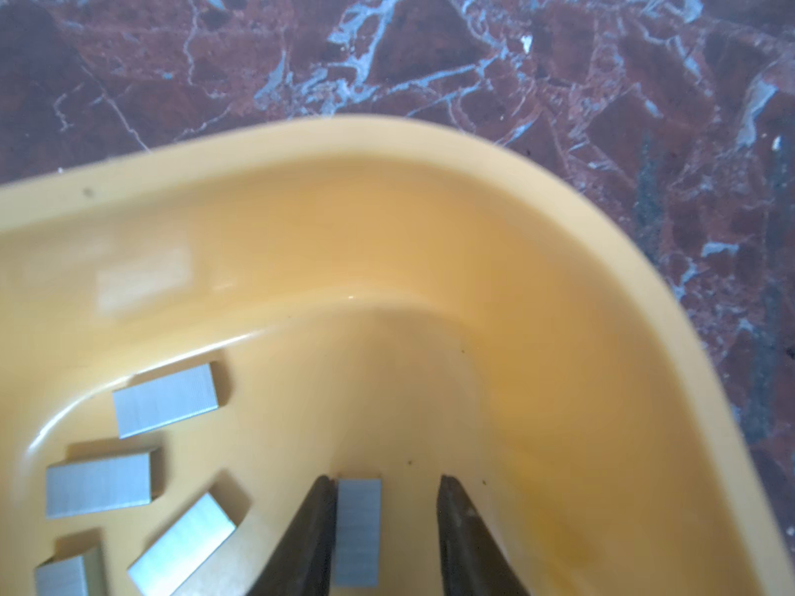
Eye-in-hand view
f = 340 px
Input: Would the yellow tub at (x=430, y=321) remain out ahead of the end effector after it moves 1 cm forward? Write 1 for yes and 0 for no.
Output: 1
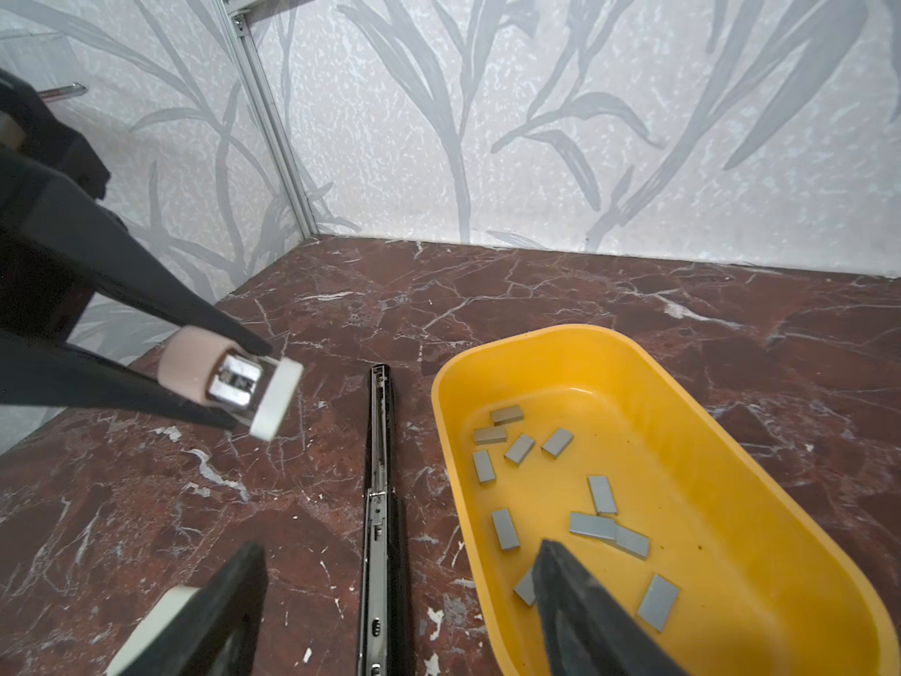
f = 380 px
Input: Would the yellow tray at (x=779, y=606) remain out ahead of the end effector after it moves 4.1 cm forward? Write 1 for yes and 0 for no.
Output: 1
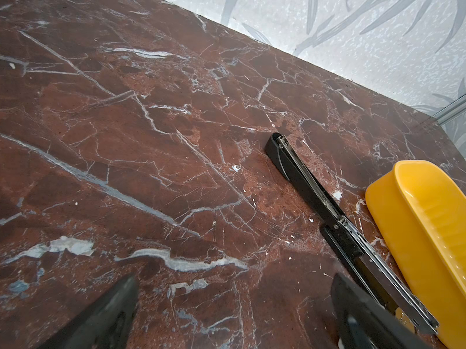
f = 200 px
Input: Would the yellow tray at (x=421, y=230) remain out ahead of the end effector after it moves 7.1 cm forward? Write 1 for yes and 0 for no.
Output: 1
